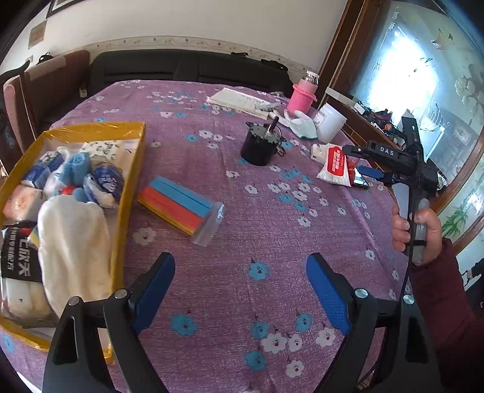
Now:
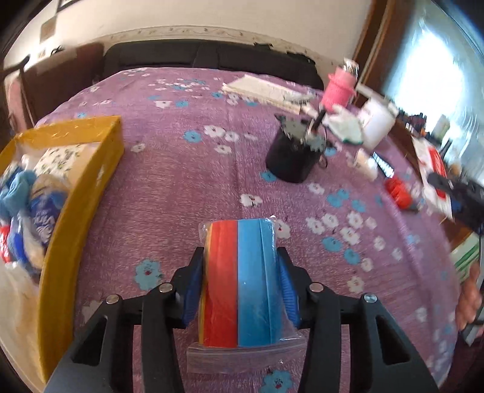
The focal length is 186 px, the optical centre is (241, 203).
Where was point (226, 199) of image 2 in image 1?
[217, 173]
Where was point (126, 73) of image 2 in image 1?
[122, 84]
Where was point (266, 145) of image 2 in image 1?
[241, 143]
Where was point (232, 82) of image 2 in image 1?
[214, 95]
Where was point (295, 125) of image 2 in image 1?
[259, 128]
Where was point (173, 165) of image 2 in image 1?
[183, 155]
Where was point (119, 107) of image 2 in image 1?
[131, 115]
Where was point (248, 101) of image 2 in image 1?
[227, 111]
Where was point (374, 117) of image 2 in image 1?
[326, 118]
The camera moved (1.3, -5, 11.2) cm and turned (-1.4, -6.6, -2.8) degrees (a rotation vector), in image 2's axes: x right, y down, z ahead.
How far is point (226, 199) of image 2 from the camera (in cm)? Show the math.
Same point in image 1: (217, 173)
Lens distortion: small
Corrected for the turn = (217, 173) rotated by (1.4, 6.6, 2.8) degrees = (240, 168)
Shift in y = 168 - 199 = -31 px
Pixels from centre = 168 - 203 = -35 px
Depth = (focal length * move down - pixels from centre * move ahead) / shift = (186 * (-5) - (-35) * 11.2) / (-31) = (-930 - (-392)) / (-31) = -538 / (-31) = 17.4 cm
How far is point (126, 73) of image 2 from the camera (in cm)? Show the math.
Same point in image 1: (122, 84)
Lens distortion: too large to triangulate
Depth by eye ≈ 41.0 cm
